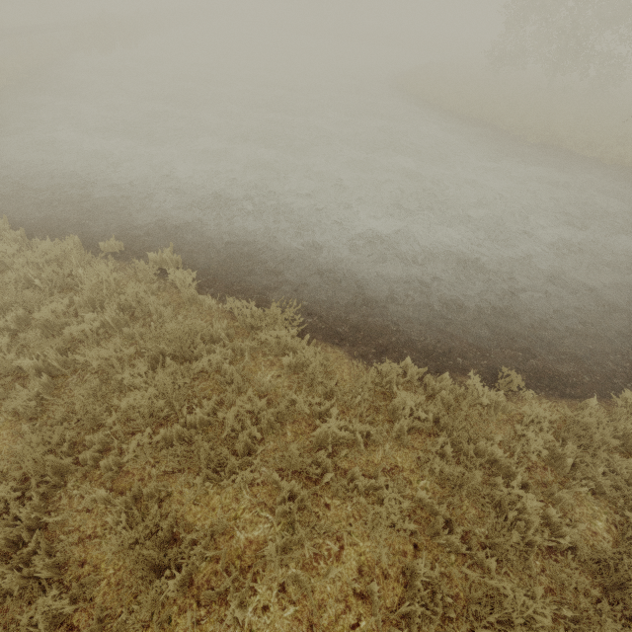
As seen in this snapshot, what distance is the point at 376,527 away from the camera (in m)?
3.24

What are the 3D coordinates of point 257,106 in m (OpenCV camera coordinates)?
(-2.95, -10.54, 15.88)

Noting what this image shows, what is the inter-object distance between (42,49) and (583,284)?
2953cm

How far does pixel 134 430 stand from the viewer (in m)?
3.83

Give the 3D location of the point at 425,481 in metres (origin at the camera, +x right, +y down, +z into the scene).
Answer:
(1.29, 1.96, 3.74)

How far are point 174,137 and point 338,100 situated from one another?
1068cm

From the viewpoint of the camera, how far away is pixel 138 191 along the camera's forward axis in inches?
335

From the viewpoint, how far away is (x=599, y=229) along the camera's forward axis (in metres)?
8.84

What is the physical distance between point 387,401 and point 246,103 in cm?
1739

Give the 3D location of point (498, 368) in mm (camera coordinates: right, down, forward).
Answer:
(2903, 842, 5035)

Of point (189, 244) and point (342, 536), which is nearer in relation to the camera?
point (342, 536)

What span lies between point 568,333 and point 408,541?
483cm

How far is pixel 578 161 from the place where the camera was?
42.4ft

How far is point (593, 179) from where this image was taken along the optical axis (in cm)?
1163

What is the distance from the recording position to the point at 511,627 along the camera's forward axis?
2.74m

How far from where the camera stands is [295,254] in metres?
6.94

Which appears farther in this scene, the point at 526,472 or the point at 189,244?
the point at 189,244

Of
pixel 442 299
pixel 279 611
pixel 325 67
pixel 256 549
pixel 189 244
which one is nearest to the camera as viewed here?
pixel 279 611

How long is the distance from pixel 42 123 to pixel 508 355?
16685 mm

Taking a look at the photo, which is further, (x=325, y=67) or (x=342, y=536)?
(x=325, y=67)

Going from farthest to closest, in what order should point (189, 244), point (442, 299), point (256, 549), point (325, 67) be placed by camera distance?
point (325, 67)
point (189, 244)
point (442, 299)
point (256, 549)

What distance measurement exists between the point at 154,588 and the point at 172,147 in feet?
40.2

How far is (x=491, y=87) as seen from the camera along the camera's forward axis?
20594 millimetres
